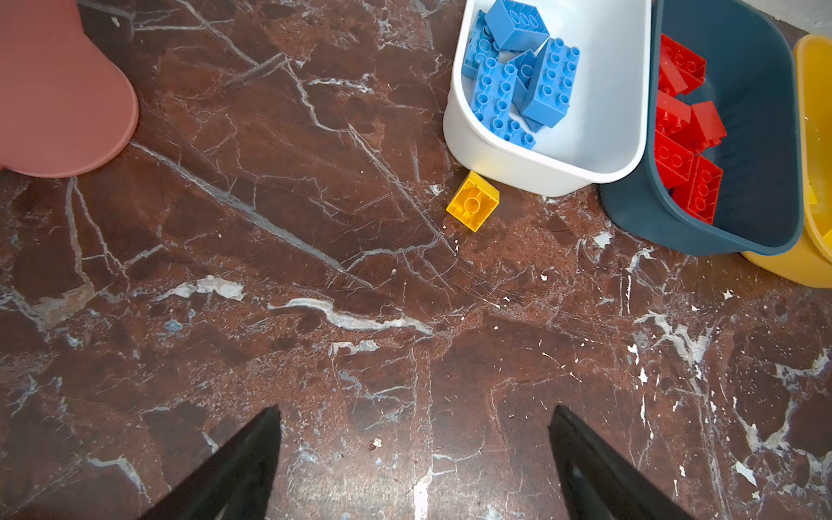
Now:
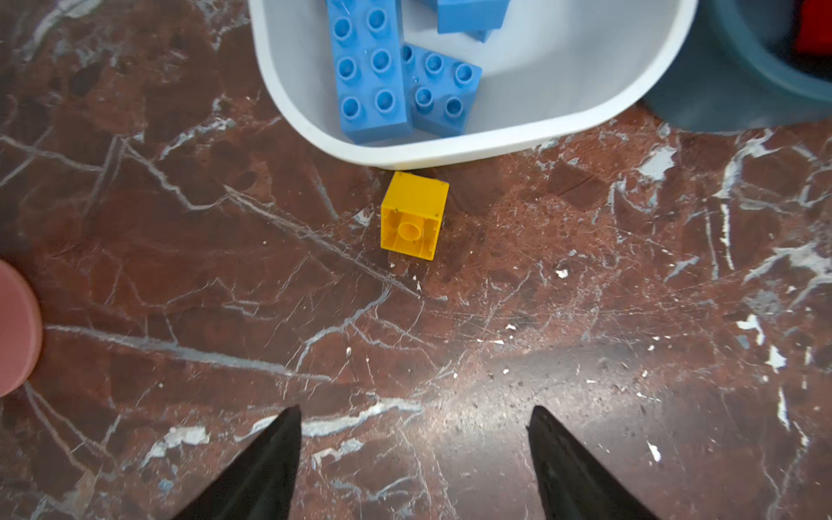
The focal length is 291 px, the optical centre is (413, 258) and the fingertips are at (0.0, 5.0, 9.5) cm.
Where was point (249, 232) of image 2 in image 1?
[353, 160]
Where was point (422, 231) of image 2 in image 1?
[479, 209]
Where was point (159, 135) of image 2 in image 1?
[315, 70]
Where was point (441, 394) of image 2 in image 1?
[449, 328]
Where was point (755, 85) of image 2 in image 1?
[663, 208]
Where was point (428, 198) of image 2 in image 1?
[490, 191]
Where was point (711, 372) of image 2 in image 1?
[611, 373]
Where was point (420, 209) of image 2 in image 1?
[488, 192]
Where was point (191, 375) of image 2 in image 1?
[254, 238]
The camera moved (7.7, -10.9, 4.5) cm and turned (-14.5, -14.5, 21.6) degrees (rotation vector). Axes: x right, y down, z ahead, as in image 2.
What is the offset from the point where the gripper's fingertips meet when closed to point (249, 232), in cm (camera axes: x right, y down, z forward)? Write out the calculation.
Match in image 1: (353, 160)
Lens distortion: small
Without the rotation = (353, 160) rotated by (14.5, 14.5, -21.6) degrees = (375, 94)
Disparity in y = 94 - 232 = -138 px
Pixels from centre = 94 - 258 = -164 px
Depth = (focal length × move down - pixels from centre × move ahead) / disparity = (291 × (-10.9) - (-164) × 4.5) / (-138) = (-3171.9 - (-738)) / (-138) = -2433.9 / (-138) = 17.6 cm
Right of the camera = (x - centre x) × depth / focal length = (249 - 413) × 17.6 / 291 = -9.9 cm
Down from the camera = (y - centre y) × depth / focal length = (232 - 258) × 17.6 / 291 = -1.6 cm
From the fingertips = (right, down, depth) - fingertips = (-9.9, -1.6, 17.6) - (0.0, 5.0, 9.5) = (-9.9, -6.6, 8.1) cm
Between the fingers? no
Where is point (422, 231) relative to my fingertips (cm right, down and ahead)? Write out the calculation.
Match in image 1: (479, 209)
Lens distortion: small
Without the rotation = (479, 209) rotated by (14.5, 14.5, -21.6) degrees = (529, 80)
Disparity in y = 80 - 231 = -151 px
Pixels from centre = 80 - 258 = -178 px
Depth = (focal length × move down - pixels from centre × move ahead) / disparity = (291 × (-10.9) - (-178) × 4.5) / (-151) = (-3171.9 - (-801)) / (-151) = -2370.9 / (-151) = 15.7 cm
Right of the camera ≈ 0.5 cm
Down from the camera ≈ -1.3 cm
From the fingertips = (right, down, depth) - fingertips = (0.5, -1.3, 15.7) - (0.0, 5.0, 9.5) = (0.5, -6.3, 6.2) cm
Between the fingers? no
